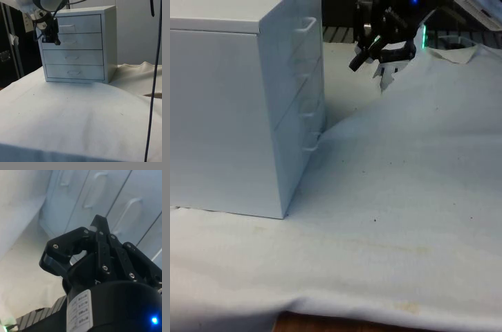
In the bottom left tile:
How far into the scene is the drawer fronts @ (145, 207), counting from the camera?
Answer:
31.4 centimeters
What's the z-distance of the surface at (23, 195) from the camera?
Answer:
44.5 centimeters
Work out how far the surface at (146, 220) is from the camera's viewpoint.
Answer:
31.7 centimeters
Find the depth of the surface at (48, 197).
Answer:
48.3 centimeters
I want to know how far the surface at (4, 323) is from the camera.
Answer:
71.4 centimeters
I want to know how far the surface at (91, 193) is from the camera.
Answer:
38.2 centimeters
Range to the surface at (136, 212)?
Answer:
32.6 centimeters
